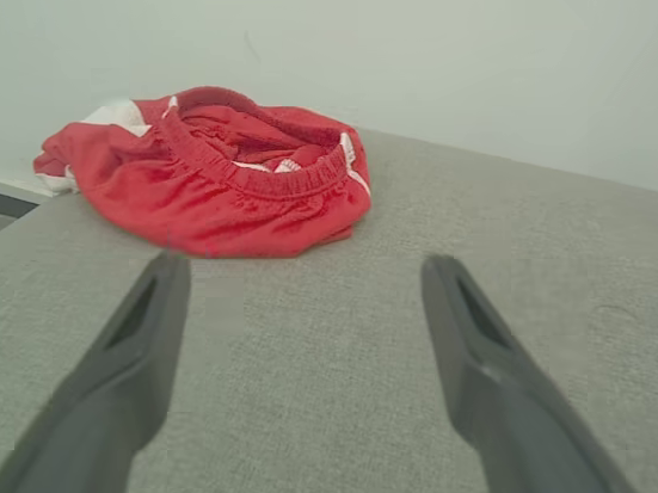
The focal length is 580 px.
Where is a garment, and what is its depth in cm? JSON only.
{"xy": [220, 174], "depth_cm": 36.7}
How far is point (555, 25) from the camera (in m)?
0.613
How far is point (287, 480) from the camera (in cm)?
22.9
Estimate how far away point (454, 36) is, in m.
0.648
